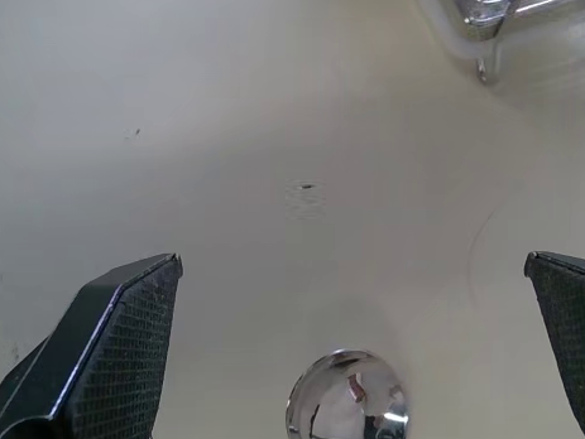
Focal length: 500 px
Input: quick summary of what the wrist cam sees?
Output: Two dark textured gripper fingers over a pale, lightly marked surface, with a shiny rounded metal object at the bottom and another shiny metal item partly in view at the top right.
Input: what depth is the point at (353, 416) at
Report lengths in centimeters.
Output: 17.1
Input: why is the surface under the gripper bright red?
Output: It isn't red, it's a pale off-white or grey.
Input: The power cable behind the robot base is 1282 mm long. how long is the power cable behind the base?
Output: 1282 mm
Input: For this image, determine the depth of pixel (142, 403). Report lengths in centimeters.
Output: 7.8
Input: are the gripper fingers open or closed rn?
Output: open
